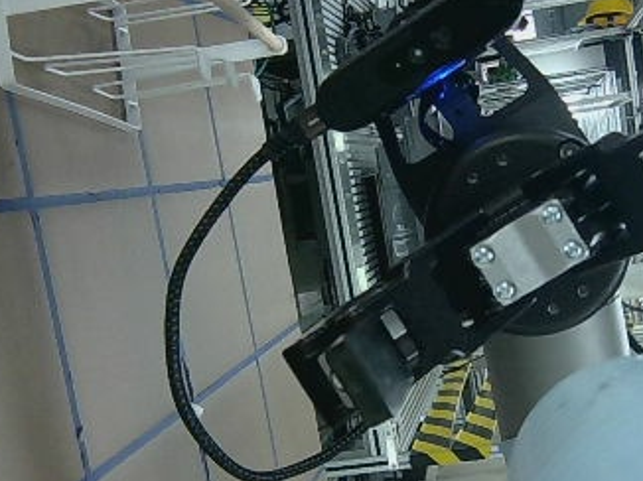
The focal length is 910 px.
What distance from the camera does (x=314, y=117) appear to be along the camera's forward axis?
1.052 ft

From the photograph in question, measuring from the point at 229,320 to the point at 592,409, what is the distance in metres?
1.046

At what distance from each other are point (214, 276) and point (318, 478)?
48.2 centimetres

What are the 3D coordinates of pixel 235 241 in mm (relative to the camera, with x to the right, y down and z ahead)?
(-114, 2, 1266)

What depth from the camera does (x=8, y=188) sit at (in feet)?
2.525

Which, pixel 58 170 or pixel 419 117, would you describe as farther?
pixel 58 170

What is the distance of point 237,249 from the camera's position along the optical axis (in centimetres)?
126.9

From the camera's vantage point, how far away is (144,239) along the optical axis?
992 mm

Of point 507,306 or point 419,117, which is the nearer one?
point 507,306

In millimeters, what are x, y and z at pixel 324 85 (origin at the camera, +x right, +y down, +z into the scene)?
(1, -51, 305)

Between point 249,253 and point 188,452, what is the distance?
36.9cm

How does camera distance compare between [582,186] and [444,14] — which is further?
[444,14]

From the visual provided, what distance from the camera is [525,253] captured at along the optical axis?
0.801ft

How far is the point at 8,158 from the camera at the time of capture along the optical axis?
776 mm

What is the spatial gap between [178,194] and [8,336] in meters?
0.389

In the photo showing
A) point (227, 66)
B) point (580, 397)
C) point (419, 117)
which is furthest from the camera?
point (227, 66)

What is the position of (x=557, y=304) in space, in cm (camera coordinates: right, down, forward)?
(7.3, 2.0, 27.8)

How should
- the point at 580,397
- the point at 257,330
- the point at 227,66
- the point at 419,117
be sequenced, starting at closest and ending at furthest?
the point at 580,397 → the point at 419,117 → the point at 227,66 → the point at 257,330

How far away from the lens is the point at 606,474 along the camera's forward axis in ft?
0.438

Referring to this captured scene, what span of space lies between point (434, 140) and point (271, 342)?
1057 millimetres

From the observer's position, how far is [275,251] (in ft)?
4.696

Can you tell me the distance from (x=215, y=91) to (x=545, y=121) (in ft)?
3.282

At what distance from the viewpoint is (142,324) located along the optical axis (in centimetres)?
95.6
